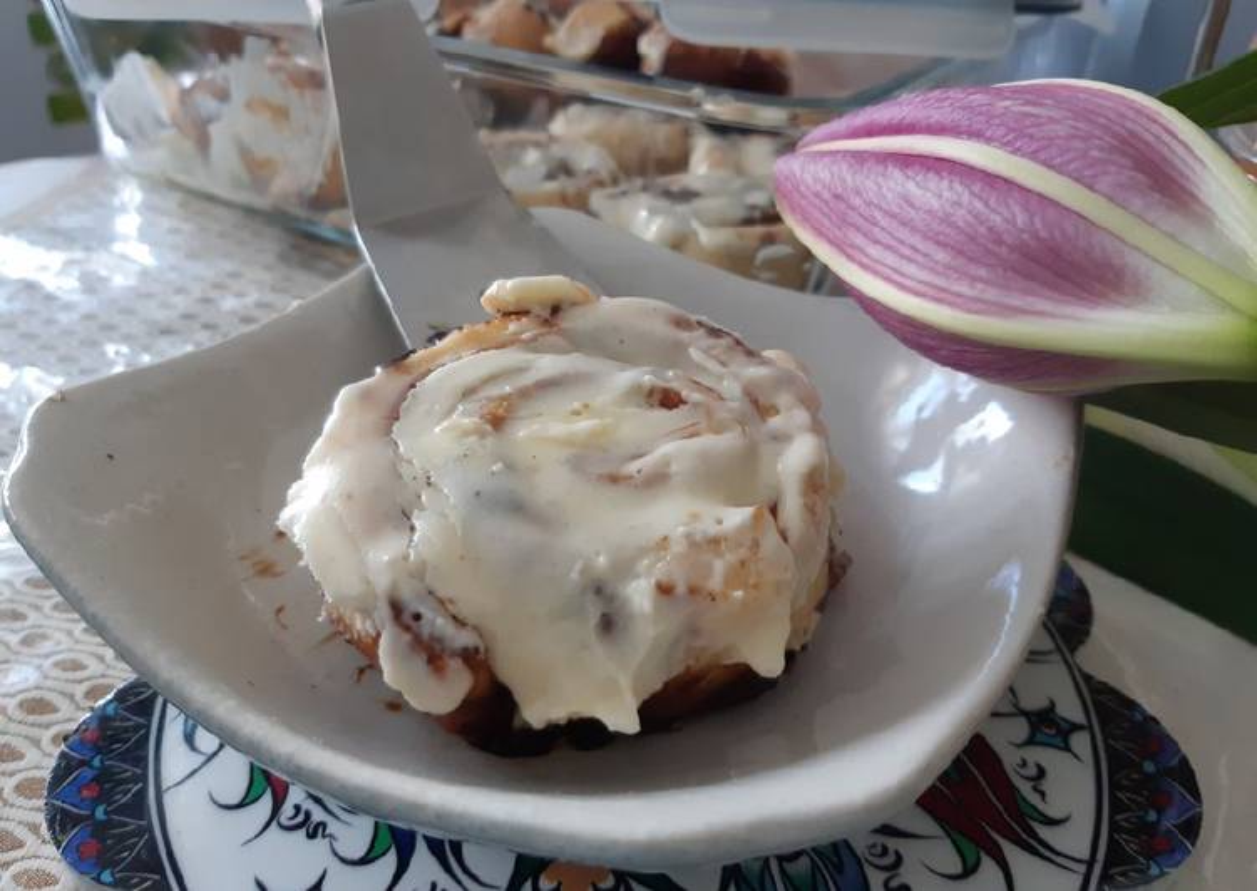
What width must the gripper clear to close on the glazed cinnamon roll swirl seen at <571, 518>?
Around 0.090 metres.
